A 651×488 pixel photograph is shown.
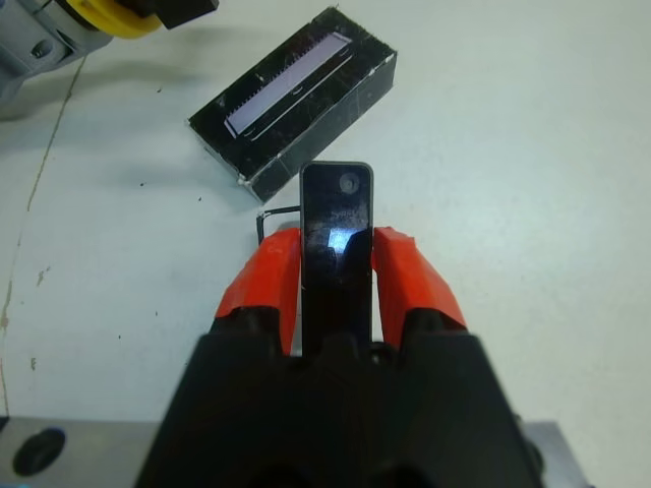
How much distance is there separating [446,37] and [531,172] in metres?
0.106

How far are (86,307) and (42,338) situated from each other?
2.9 centimetres

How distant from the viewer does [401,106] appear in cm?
18.6

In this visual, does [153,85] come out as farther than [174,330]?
Yes

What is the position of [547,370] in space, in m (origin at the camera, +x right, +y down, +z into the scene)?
(0.106, 0.054, 0.151)

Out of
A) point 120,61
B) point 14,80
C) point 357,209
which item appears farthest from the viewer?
point 120,61

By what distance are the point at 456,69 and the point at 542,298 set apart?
14.7 centimetres

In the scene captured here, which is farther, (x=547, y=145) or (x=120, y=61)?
(x=120, y=61)

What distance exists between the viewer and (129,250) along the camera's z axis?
17.4 cm

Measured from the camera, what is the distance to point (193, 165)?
0.604 feet

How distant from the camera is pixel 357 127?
18.5 centimetres

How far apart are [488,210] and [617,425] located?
123mm

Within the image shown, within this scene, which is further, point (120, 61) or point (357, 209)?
point (120, 61)

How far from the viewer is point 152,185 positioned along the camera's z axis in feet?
0.597

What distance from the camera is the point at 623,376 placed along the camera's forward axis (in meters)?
0.148

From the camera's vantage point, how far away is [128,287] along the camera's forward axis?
16.9cm

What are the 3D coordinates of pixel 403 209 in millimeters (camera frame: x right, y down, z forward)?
(39, -30, 172)

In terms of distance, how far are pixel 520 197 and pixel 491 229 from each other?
25 millimetres

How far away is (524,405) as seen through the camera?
148 millimetres

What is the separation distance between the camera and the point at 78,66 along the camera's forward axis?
0.671ft

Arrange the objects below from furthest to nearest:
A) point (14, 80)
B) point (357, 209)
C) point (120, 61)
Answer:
point (120, 61), point (14, 80), point (357, 209)

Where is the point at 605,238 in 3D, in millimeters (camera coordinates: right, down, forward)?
(147, -14, 163)

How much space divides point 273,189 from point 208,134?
1.68 inches
